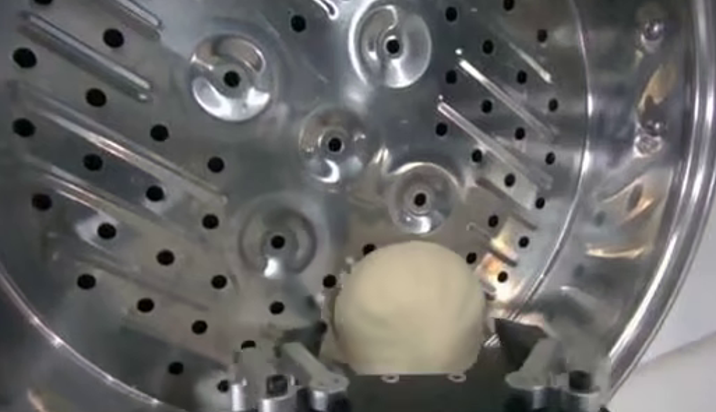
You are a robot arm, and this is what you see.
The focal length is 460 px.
Distance, the surface at 531,310 to the surface at 493,299, in mm? Return JSON. Answer: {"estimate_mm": 22}
How far into the scene is the surface at 531,310, counting from the camera, in mm? Return JSON. Answer: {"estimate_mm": 250}
I need to know which is nearer the camera, the surface at 595,207 or the surface at 342,398. Return JSON. Answer: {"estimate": "surface at 342,398"}
Order the surface at 448,45 and the surface at 685,388 by distance to the camera: which is closest? Return JSON. Answer: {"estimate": "surface at 448,45"}
Could you figure out which of the surface at 493,299 and the surface at 709,150 is farther away? Return JSON. Answer: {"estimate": "surface at 493,299"}
How far from the surface at 342,398 is the surface at 685,388, in mm? Return JSON. Answer: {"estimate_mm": 497}
I'm wondering how far the surface at 448,45 is from the surface at 595,207. Answer in mm. Return JSON. Answer: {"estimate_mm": 117}
